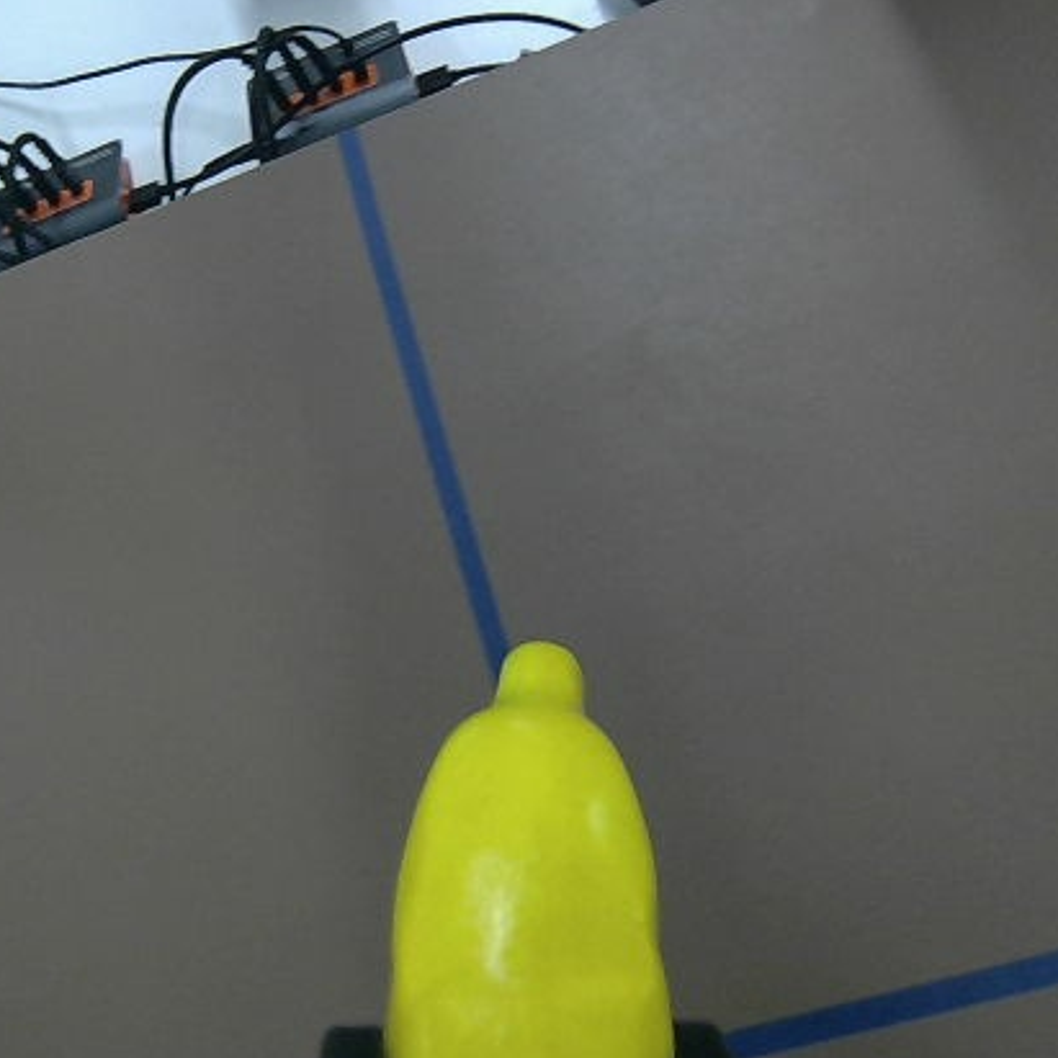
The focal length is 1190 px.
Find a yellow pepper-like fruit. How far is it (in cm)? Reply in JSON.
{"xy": [529, 964], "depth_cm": 14.9}
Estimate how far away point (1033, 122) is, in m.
0.46
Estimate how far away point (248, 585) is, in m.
0.52
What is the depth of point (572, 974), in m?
0.15
